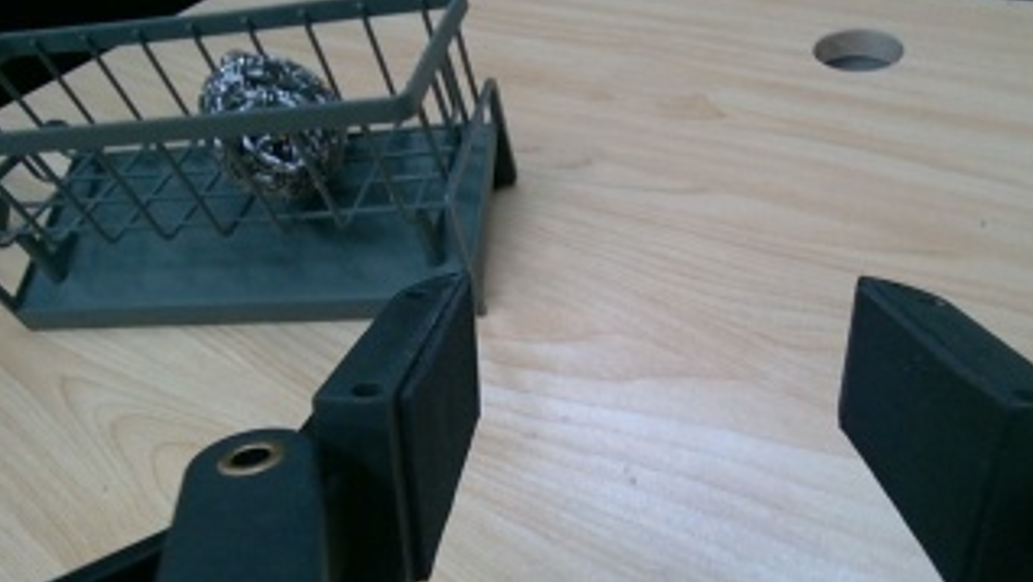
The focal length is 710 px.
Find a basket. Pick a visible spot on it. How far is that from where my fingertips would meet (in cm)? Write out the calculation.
Where the fingertips would meet: pixel (658, 343), depth ≈ 11.2 cm
Basket: pixel (105, 225), depth ≈ 33.2 cm
Forward = object depth − fingertip depth = 33.2 − 11.2 = 22.0 cm
Right of the fingertips ≈ -24.5 cm
Down from the fingertips ≈ -4.2 cm
Total distance = √(forward² + right² + down²) = √(22.0² + (-24.5)² + (-4.2)²) = 33.2 cm
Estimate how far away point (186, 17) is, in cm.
30.8
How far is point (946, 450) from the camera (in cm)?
7.9
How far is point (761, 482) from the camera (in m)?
0.230
